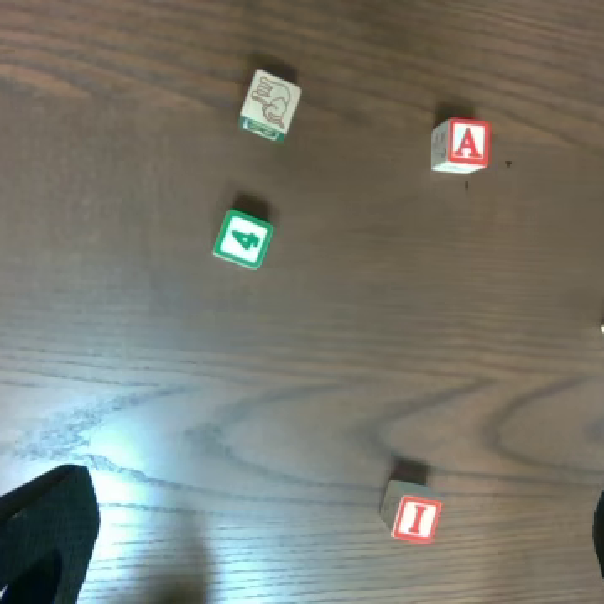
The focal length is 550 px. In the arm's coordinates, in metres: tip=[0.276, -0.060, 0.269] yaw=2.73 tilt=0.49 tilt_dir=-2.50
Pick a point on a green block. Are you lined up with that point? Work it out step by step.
Green block: pixel (244, 239)
Going straight down, the gripper lands at: (232, 338)
Error right in the picture ~ 0.005 m
Error up in the picture ~ 0.064 m
Picture right, in the arm's axes = (cos(yaw), sin(yaw)) = (cos(2.73), sin(2.73)) = (-0.916, 0.400)
Picture up, in the arm's axes = (-sin(yaw), cos(yaw)) = (-0.400, -0.916)
Move = error right * picture right + error up * picture up = 0.005 * (-0.916, 0.400) + 0.064 * (-0.400, -0.916) = (-0.030, -0.057) m
New position = tip + move = (0.276, -0.060) + (-0.030, -0.057) = (0.246, -0.117) m
Length of the move = sqrt((-0.030)**2 + (-0.057)**2) = 0.064 m
Lined up (within 0.02 m)? 0.064 >= 0.02, so no
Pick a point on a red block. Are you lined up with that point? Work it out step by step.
Red block: pixel (413, 515)
Going straight down, the gripper lands at: (232, 338)
Error right in the picture ~ 0.119 m
Error up in the picture ~ -0.120 m
Picture right, in the arm's axes = (cos(yaw), sin(yaw)) = (cos(2.73), sin(2.73)) = (-0.916, 0.400)
Picture up, in the arm's axes = (-sin(yaw), cos(yaw)) = (-0.400, -0.916)
Move = error right * picture right + error up * picture up = 0.119 * (-0.916, 0.400) + (-0.120) * (-0.400, -0.916) = (-0.061, 0.158) m
New position = tip + move = (0.276, -0.060) + (-0.061, 0.158) = (0.215, 0.098) m
Length of the move = sqrt((-0.061)**2 + 0.158**2) = 0.169 m
Lined up (within 0.02 m)? 0.169 >= 0.02, so no
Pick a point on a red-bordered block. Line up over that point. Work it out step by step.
Red-bordered block: pixel (462, 143)
Going straight down, the gripper lands at: (232, 338)
Error right in the picture ~ 0.148 m
Error up in the picture ~ 0.131 m
Picture right, in the arm's axes = (cos(yaw), sin(yaw)) = (cos(2.73), sin(2.73)) = (-0.916, 0.400)
Picture up, in the arm's axes = (-sin(yaw), cos(yaw)) = (-0.400, -0.916)
Move = error right * picture right + error up * picture up = 0.148 * (-0.916, 0.400) + 0.131 * (-0.400, -0.916) = (-0.188, -0.061) m
New position = tip + move = (0.276, -0.060) + (-0.188, -0.061) = (0.088, -0.121) m
Length of the move = sqrt((-0.188)**2 + (-0.061)**2) = 0.198 m
Lined up before the move (within 0.02 m)? 0.198 >= 0.02, so no
